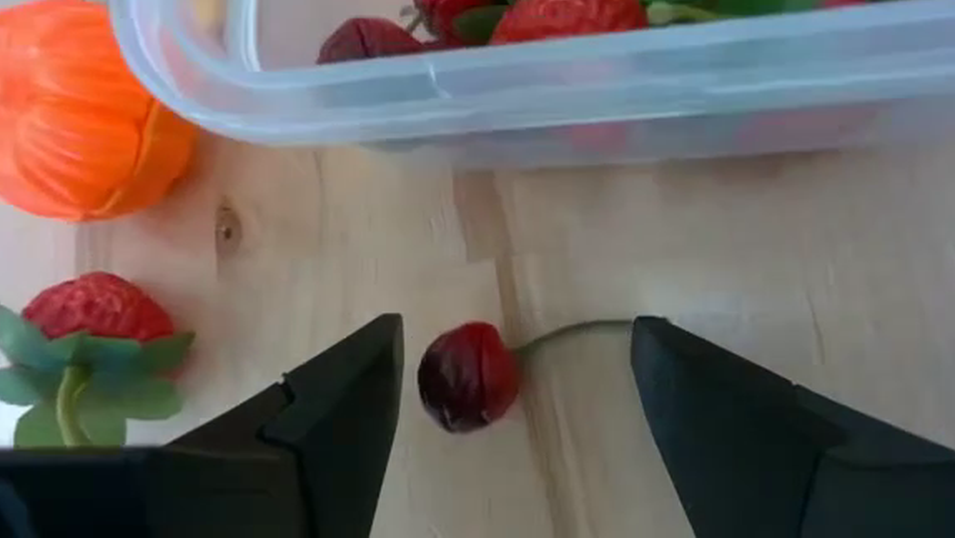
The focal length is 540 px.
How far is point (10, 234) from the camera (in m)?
0.154
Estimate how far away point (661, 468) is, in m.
0.108
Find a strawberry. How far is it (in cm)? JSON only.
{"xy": [84, 313], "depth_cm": 11.3}
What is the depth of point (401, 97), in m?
0.068
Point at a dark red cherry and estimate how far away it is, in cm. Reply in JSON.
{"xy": [468, 377], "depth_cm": 10.6}
